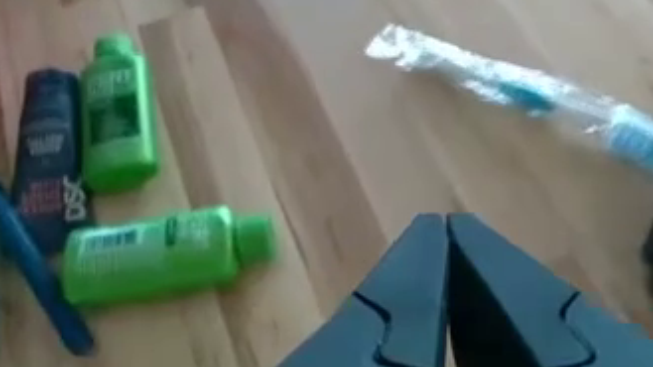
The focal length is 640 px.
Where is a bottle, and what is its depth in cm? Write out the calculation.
Position in the image: (183, 252)
Endpoints: (61, 273), (274, 236)
Apparent size = √((274 − 61)² + (273 − 236)²) = 216 px
True size ≈ 9.9 cm
Depth = focal length × true size ÷ apparent size = 640 × 9.9 ÷ 216 = 29.3 cm
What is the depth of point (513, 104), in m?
0.368
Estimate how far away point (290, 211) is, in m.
0.337
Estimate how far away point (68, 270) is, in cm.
29.7
